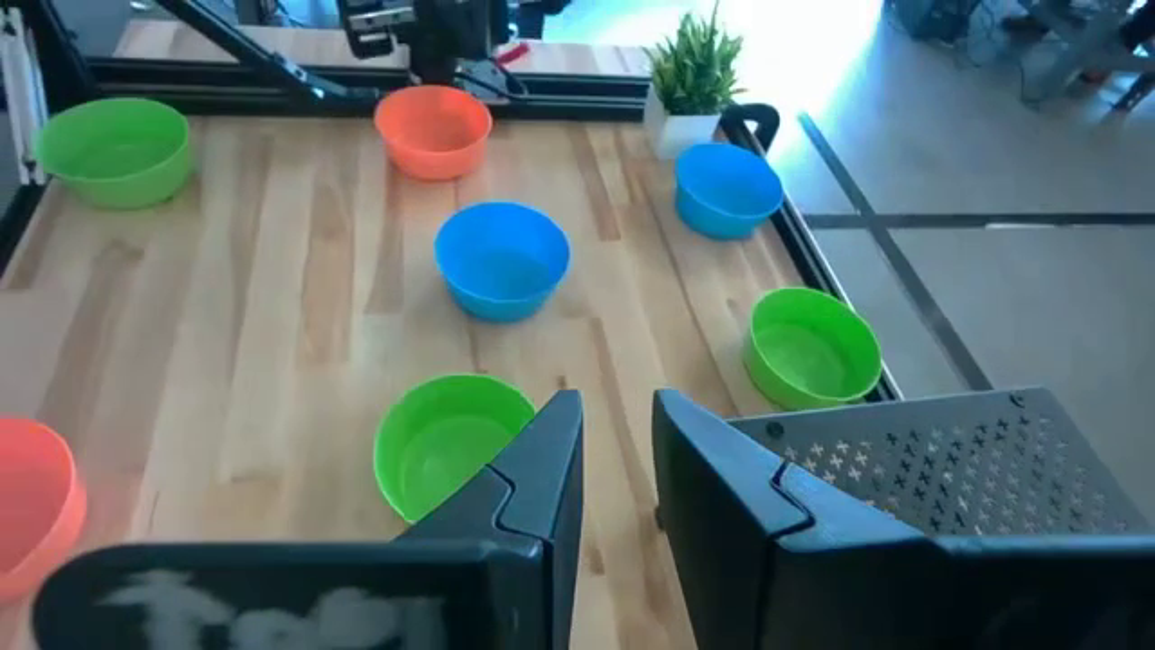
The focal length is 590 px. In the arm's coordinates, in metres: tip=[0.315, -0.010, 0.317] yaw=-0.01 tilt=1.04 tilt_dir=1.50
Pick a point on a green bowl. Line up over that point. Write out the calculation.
Green bowl: at (443, 443)
Spot straight below the gripper: below the image
Gap right in the image ≈ -0.080 m
Gap up in the image ≈ 0.153 m
Image right, in the arm's axes = (cos(yaw), sin(yaw)) = (cos(-0.01), sin(-0.01)) = (1.000, -0.010)
Image up, in the arm's axes = (-sin(yaw), cos(yaw)) = (0.010, 1.000)
Move = gap right × image right + gap up × image up = -0.080 × (1.000, -0.010) + 0.153 × (0.010, 1.000) = (-0.078, 0.154) m
Goal = tip + move = (0.315, -0.010) + (-0.078, 0.154) = (0.237, 0.144) m
Length of the move = √((-0.078)² + 0.154²) = 0.173 m
Lined up before moving (within 0.02 m)? 0.173 ≥ 0.02, so no
